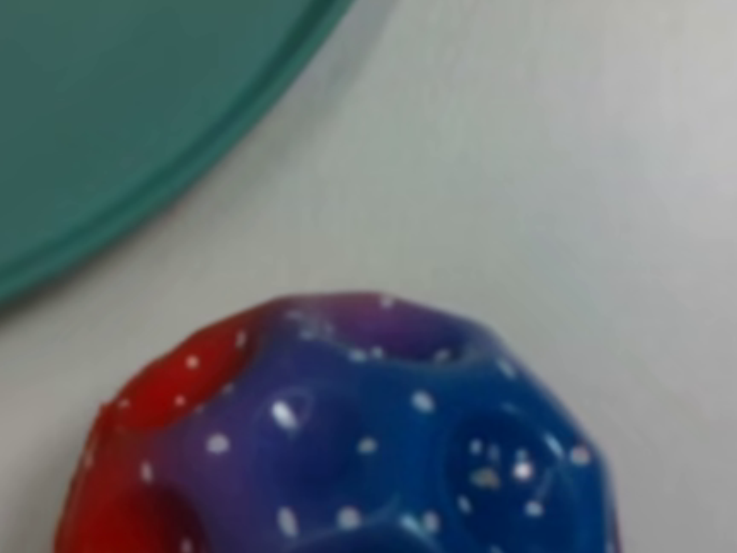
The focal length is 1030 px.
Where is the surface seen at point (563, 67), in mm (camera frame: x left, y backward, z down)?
(-30, -160, -32)

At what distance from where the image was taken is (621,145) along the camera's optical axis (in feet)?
0.524

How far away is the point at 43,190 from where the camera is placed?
0.147 metres

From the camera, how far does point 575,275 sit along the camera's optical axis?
6.21 inches

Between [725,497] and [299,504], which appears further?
[725,497]

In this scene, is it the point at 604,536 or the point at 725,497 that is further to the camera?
the point at 725,497

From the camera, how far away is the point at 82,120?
0.150 metres

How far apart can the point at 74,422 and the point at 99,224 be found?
0.098ft

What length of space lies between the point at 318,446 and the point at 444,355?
0.018m

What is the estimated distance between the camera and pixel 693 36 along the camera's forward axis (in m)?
0.162

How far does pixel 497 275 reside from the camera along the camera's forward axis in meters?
0.157

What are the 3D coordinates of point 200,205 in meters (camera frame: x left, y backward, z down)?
(0.025, -0.155, -0.011)

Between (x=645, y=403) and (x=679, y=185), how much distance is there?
34 mm

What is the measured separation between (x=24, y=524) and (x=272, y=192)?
60 mm

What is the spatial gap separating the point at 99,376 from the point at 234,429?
0.060 meters

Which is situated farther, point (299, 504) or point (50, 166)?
point (50, 166)

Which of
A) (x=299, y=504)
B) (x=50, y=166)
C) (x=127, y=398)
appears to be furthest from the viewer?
(x=50, y=166)

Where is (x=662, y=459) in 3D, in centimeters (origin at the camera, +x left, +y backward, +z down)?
(-4.4, -15.6, 2.8)

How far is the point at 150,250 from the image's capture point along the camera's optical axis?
0.505ft

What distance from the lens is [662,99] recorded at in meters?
0.161

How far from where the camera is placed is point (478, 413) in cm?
10.2

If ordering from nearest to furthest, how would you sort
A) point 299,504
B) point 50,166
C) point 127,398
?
point 299,504 → point 127,398 → point 50,166
